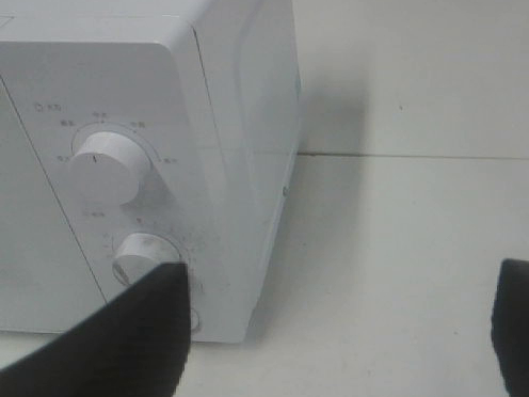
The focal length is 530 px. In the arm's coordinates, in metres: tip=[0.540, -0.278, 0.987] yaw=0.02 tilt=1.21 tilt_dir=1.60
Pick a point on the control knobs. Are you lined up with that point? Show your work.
Control knobs: at (101, 159)
Spot straight below the gripper: below the image
Offset right in the image ~ -0.120 m
Offset up in the image ~ 0.139 m
Image right, in the arm's axes = (cos(yaw), sin(yaw)) = (cos(0.02), sin(0.02)) = (1.000, 0.020)
Image up, in the arm's axes = (-sin(yaw), cos(yaw)) = (-0.020, 1.000)
Move = offset right * image right + offset up * image up = -0.120 * (1.000, 0.020) + 0.139 * (-0.020, 1.000) = (-0.123, 0.137) m
Goal = tip + move = (0.540, -0.278) + (-0.123, 0.137) = (0.417, -0.141) m
Length of the move = sqrt((-0.123)**2 + 0.137**2) = 0.184 m
Lined up (within 0.02 m)? 0.184 >= 0.02, so no
